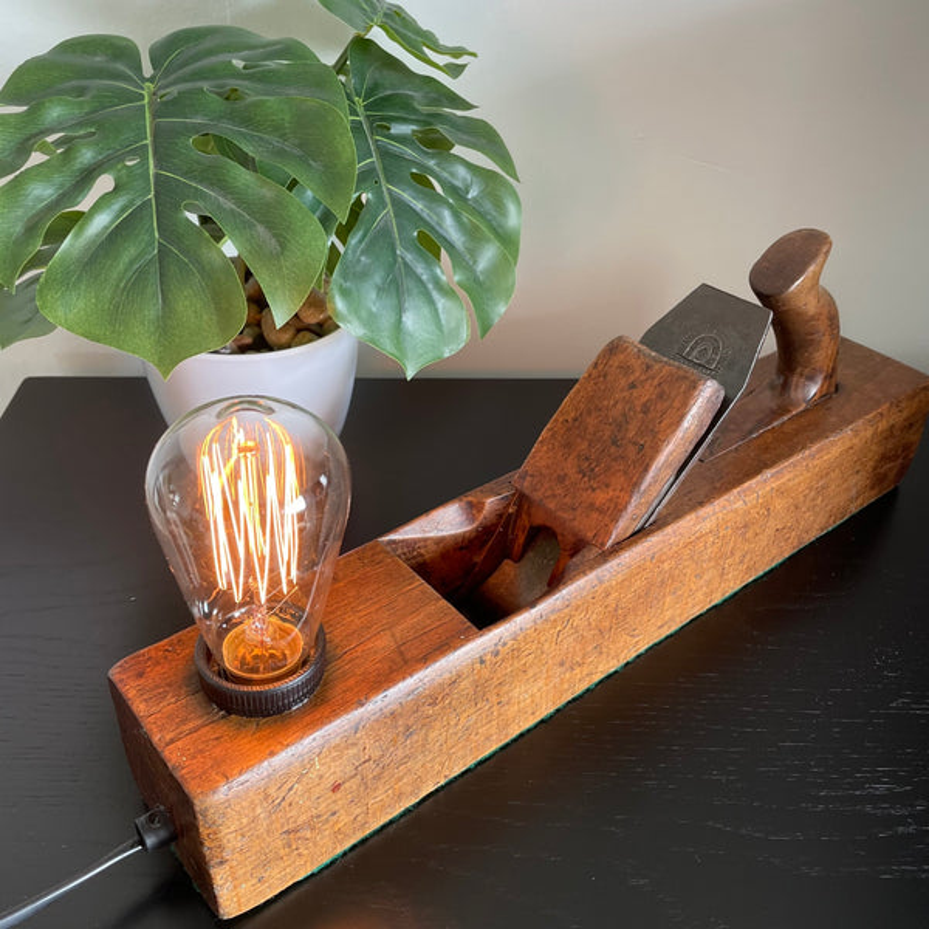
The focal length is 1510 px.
Distance from camera: which is greater, the spot at pixel <742, 652> or the edison light bulb at <251, 542>?
(A) the spot at pixel <742, 652>
(B) the edison light bulb at <251, 542>
Answer: A
Estimate depth: the glowing bulb filament at <251, 507>.
(A) 0.166 m
(B) 0.096 m
(C) 0.499 m
(D) 0.288 m
Answer: C
how far apart the edison light bulb at <251, 542> and the large green leaf at <423, 215>
(A) 0.058 m
(B) 0.093 m
(C) 0.150 m
(D) 0.036 m
Answer: C
For the white ceramic plant pot at <267, 378> and the spot at pixel <150, 299>, whose distance to the camera is larger?
(A) the spot at pixel <150, 299>
(B) the white ceramic plant pot at <267, 378>
Answer: B
Please report the distance between the lens and the large green leaf at <423, 215>.
(A) 0.572 m
(B) 0.311 m
Answer: A
how about the spot at pixel <191, 3>, is it farther than 0.3 m from the camera
(A) Yes
(B) No
Answer: A
What's the camera depth reading for the spot at pixel <528, 310>?
(A) 1.945 m
(B) 0.756 m
(C) 1.213 m
(D) 3.120 m
Answer: B
